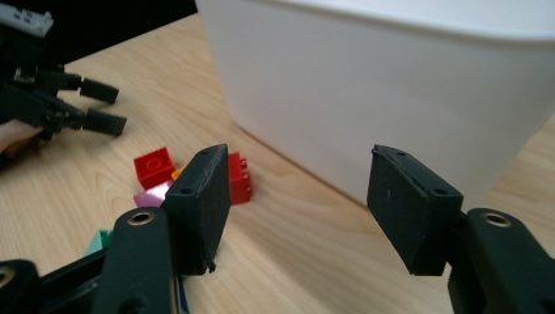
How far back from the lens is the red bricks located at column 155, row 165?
roughly 26.2 cm
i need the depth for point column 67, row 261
roughly 22.0 cm
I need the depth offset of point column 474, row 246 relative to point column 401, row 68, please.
roughly -6.7 cm
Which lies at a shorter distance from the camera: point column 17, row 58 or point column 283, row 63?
point column 283, row 63
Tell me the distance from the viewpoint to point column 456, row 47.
roughly 10.8 cm
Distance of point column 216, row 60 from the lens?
roughly 25.4 cm
